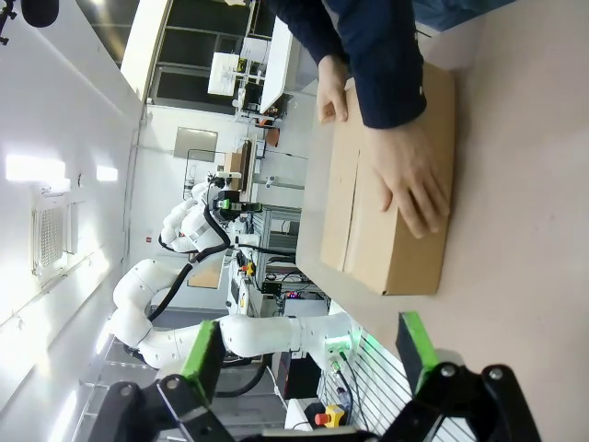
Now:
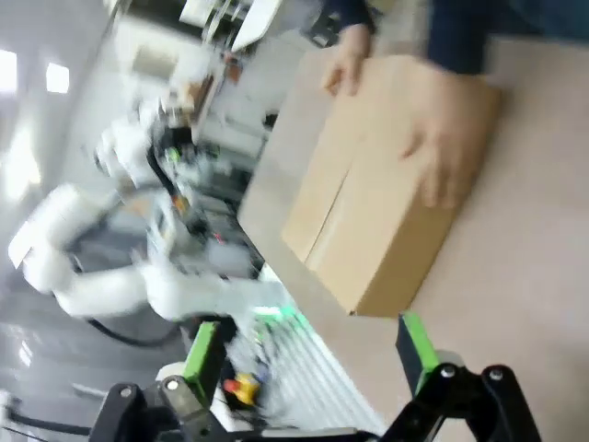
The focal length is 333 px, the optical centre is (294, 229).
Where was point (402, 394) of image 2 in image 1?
hidden
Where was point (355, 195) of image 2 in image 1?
[363, 204]
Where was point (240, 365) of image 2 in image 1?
[327, 398]
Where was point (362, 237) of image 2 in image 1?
[373, 234]
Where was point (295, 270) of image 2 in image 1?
[347, 292]
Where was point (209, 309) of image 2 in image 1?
[283, 347]
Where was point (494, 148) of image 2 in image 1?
[462, 127]
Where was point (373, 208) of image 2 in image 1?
[375, 208]
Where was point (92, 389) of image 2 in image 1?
out of view
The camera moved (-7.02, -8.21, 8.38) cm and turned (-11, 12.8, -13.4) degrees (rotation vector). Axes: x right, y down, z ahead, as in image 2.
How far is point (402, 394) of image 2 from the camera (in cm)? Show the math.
Same point in image 1: hidden, so can't triangulate
Depth: about 40.7 cm
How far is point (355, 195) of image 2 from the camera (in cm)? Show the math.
Same point in image 1: (363, 204)
Lens distortion: small
Without the rotation = (363, 204) rotated by (11, -12.8, 13.4) degrees = (300, 148)
Shift in x = 300 - 355 = -55 px
Pixels from centre = 300 - 294 = 6 px
Depth = (focal length * move right - pixels from centre * move ahead) / shift = (333 * (-7.02) - 6 * 8.38) / (-55) = (-2337.66 - 50.28) / (-55) = -2387.94 / (-55) = 43.4 cm
